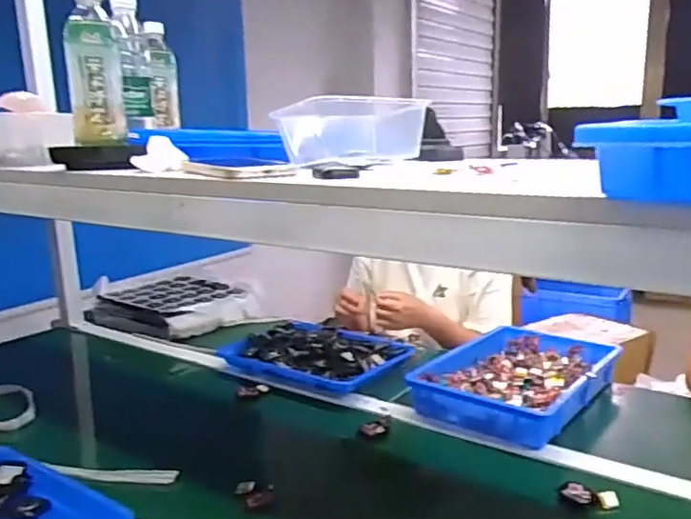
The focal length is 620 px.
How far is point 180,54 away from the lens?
81.44 inches

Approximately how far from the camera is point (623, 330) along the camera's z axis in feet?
8.052

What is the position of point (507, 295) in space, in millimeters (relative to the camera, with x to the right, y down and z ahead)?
(346, 77, 1316)

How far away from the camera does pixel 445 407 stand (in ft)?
3.089

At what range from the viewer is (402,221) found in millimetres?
456

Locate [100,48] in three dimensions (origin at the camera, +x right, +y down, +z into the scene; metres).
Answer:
(-0.287, -0.248, 0.745)

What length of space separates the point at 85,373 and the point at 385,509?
1.000 m

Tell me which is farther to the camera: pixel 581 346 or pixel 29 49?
pixel 29 49

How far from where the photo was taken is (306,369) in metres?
1.096

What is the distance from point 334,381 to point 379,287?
0.403 m

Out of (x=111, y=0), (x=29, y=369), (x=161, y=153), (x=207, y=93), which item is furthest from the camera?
(x=207, y=93)

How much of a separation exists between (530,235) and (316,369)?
73.5 centimetres

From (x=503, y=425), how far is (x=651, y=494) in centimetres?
21.0

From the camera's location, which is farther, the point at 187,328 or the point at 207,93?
the point at 207,93

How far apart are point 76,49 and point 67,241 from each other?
77.2cm

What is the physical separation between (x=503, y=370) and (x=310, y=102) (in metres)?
0.629

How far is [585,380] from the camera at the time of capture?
947 millimetres

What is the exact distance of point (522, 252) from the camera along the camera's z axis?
41.7 centimetres

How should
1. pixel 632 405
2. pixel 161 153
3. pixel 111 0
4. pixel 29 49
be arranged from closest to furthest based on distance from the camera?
1. pixel 161 153
2. pixel 111 0
3. pixel 632 405
4. pixel 29 49

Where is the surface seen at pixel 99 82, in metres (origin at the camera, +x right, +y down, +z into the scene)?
(-0.293, -0.211, 0.758)

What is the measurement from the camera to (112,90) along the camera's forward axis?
76.7cm

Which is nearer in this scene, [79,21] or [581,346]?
[79,21]

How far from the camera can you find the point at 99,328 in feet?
4.676
